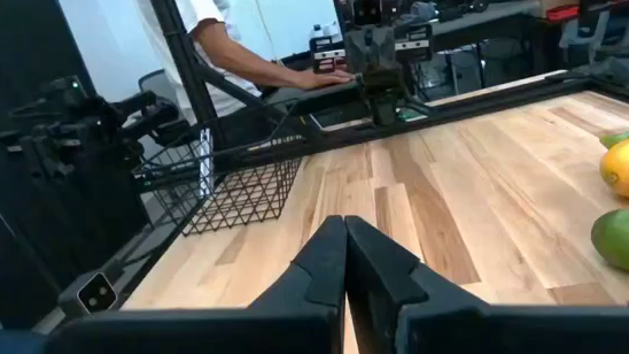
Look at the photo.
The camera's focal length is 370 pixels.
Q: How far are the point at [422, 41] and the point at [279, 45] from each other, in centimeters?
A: Roughly 301.9 cm.
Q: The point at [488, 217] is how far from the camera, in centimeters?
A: Roughly 41.0 cm.
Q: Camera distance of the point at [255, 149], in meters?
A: Roughly 0.848 m from the viewpoint.
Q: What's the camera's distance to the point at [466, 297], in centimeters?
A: That's 6.2 cm.
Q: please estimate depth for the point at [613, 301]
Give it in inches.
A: It's 10.8 in away.
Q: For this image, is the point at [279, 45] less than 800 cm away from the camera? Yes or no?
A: yes
